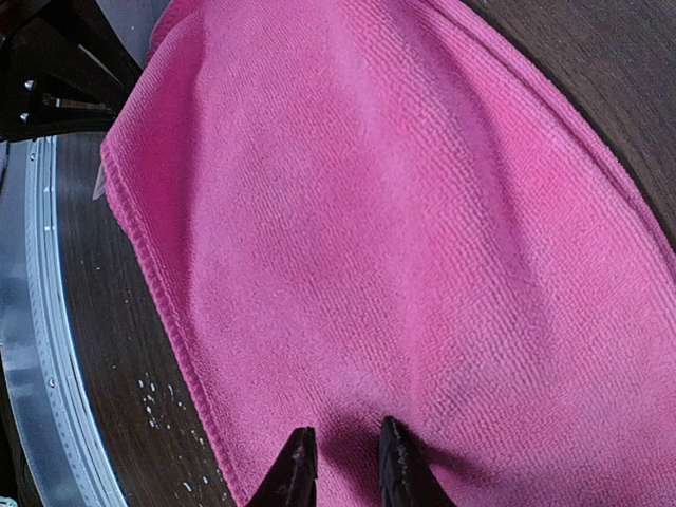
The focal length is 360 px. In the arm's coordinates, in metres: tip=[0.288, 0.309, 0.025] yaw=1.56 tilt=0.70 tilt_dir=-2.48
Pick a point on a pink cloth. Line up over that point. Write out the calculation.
Pink cloth: pixel (378, 226)
Where the gripper would land: (350, 442)
Offset right in the image: about 0.011 m
Offset up in the image: about 0.061 m
Image right, in the arm's axes = (cos(yaw), sin(yaw)) = (cos(1.56), sin(1.56)) = (0.011, 1.000)
Image up, in the arm's axes = (-sin(yaw), cos(yaw)) = (-1.000, 0.011)
Move = offset right * image right + offset up * image up = 0.011 * (0.011, 1.000) + 0.061 * (-1.000, 0.011) = (-0.061, 0.012) m
Goal = tip + move = (0.288, 0.309) + (-0.061, 0.012) = (0.227, 0.321) m
Distance to move = sqrt((-0.061)^2 + 0.012^2) = 0.062 m
Lined up already (within 0.02 m)? 0.062 >= 0.02, so no
